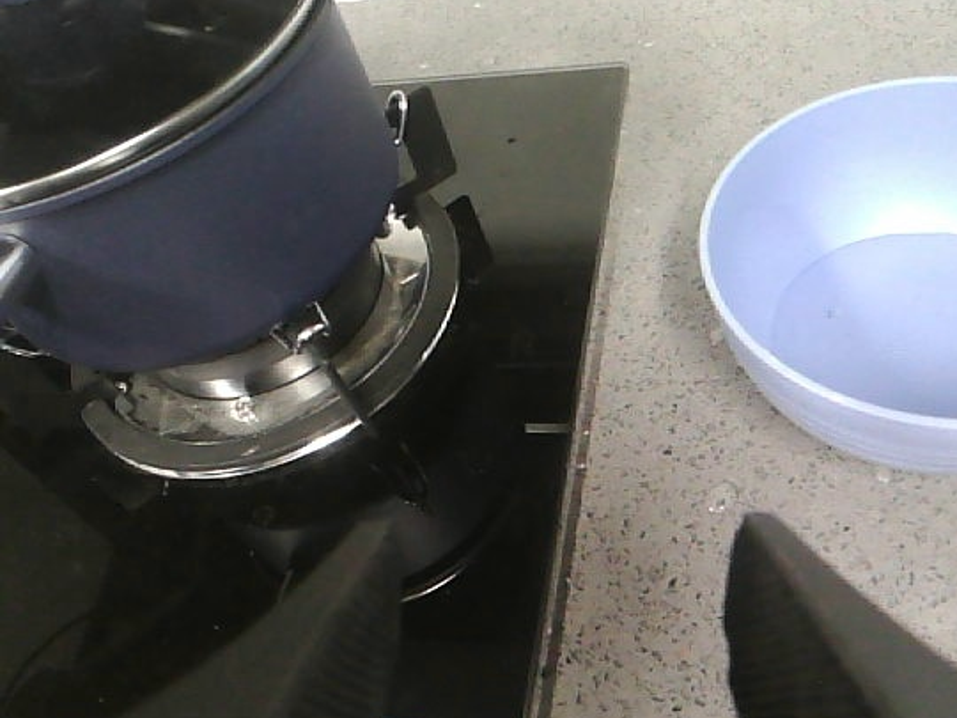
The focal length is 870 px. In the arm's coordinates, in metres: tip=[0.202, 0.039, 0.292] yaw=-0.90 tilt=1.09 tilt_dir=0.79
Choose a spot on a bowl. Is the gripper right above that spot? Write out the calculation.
Bowl: pixel (918, 241)
Where the gripper would land: below the picture
Gap right in the picture ~ 0.107 m
Gap up in the picture ~ 0.200 m
Picture right, in the arm's axes = (cos(yaw), sin(yaw)) = (cos(-0.90), sin(-0.90)) = (0.622, -0.783)
Picture up, in the arm's axes = (-sin(yaw), cos(yaw)) = (0.783, 0.622)
Move = gap right * picture right + gap up * picture up = 0.107 * (0.622, -0.783) + 0.200 * (0.783, 0.622) = (0.223, 0.041) m
New position = tip + move = (0.202, 0.039) + (0.223, 0.041) = (0.425, 0.080) m
Length of the move = sqrt(0.223**2 + 0.041**2) = 0.227 m
Lined up (within 0.02 m)? 0.227 >= 0.02, so no
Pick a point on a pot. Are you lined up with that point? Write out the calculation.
Pot: pixel (199, 162)
Where the gripper would land: below the picture
Gap right in the picture ~ -0.112 m
Gap up in the picture ~ 0.153 m
Picture right, in the arm's axes = (cos(yaw), sin(yaw)) = (cos(-0.90), sin(-0.90)) = (0.622, -0.783)
Picture up, in the arm's axes = (-sin(yaw), cos(yaw)) = (0.783, 0.622)
Move = gap right * picture right + gap up * picture up = -0.112 * (0.622, -0.783) + 0.153 * (0.783, 0.622) = (0.050, 0.183) m
New position = tip + move = (0.202, 0.039) + (0.050, 0.183) = (0.252, 0.222) m
Length of the move = sqrt(0.050**2 + 0.183**2) = 0.190 m
Lined up (within 0.02 m)? 0.190 >= 0.02, so no
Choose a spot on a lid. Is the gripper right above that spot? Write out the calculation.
Lid: pixel (132, 43)
Where the gripper would land: below the picture
Gap right in the picture ~ -0.131 m
Gap up in the picture ~ 0.187 m
Picture right, in the arm's axes = (cos(yaw), sin(yaw)) = (cos(-0.90), sin(-0.90)) = (0.622, -0.783)
Picture up, in the arm's axes = (-sin(yaw), cos(yaw)) = (0.783, 0.622)
Move = gap right * picture right + gap up * picture up = -0.131 * (0.622, -0.783) + 0.187 * (0.783, 0.622) = (0.065, 0.219) m
New position = tip + move = (0.202, 0.039) + (0.065, 0.219) = (0.267, 0.258) m
Length of the move = sqrt(0.065**2 + 0.219**2) = 0.228 m
Lined up (within 0.02 m)? 0.228 >= 0.02, so no
